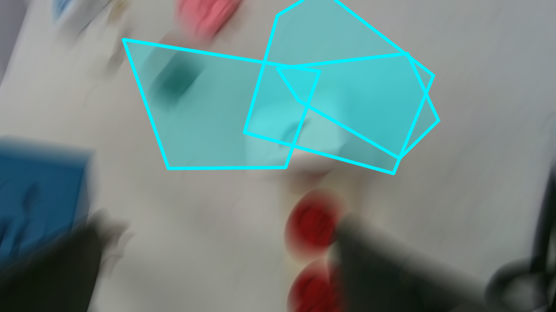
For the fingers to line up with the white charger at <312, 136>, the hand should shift 0.045 metres right.
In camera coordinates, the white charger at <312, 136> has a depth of 0.214 metres.
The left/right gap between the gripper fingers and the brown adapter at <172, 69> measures 0.051 metres left.
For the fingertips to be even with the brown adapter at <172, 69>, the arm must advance 0.239 metres.
